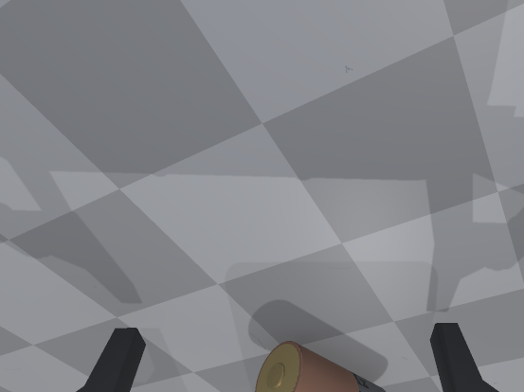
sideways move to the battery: 0.9 centimeters to the right
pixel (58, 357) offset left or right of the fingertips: 9.6 centimeters to the left
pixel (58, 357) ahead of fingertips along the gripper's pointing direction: 1.1 centimeters
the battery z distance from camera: 13.5 centimeters
